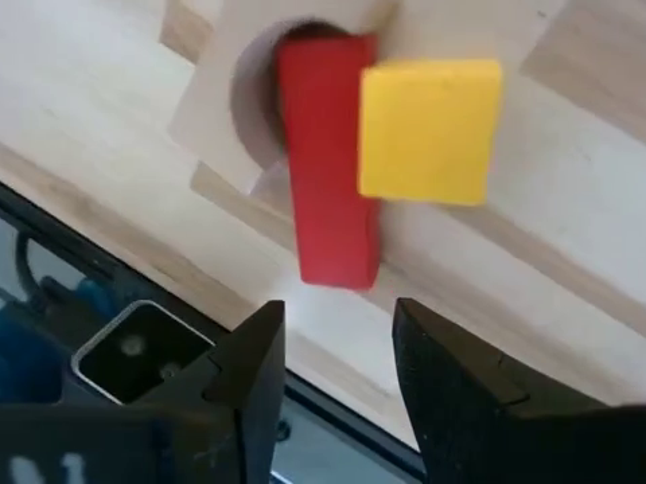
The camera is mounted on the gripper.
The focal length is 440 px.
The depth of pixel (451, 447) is 3.0 inches.
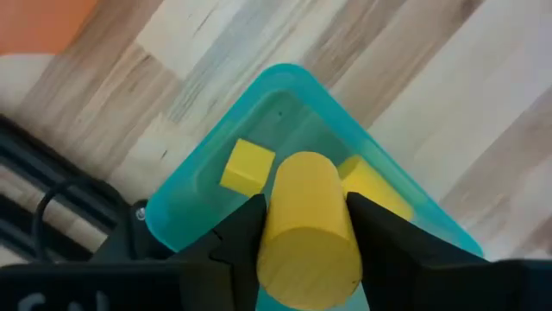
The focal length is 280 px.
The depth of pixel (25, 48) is 7.6 inches.
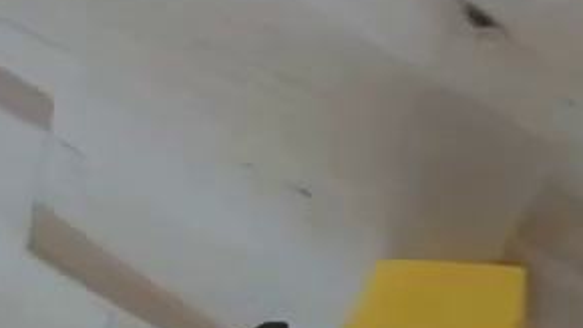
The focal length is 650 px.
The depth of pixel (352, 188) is 5.1 inches.
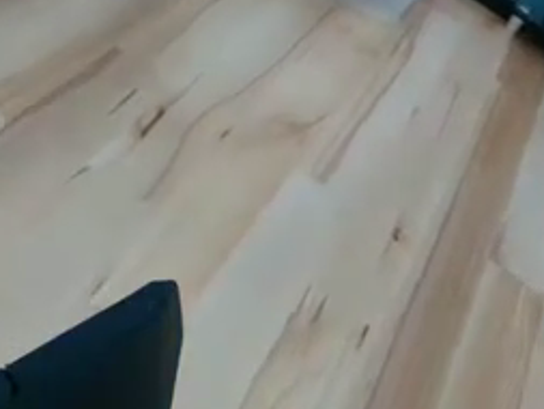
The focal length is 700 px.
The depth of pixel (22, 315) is 12.0 inches.
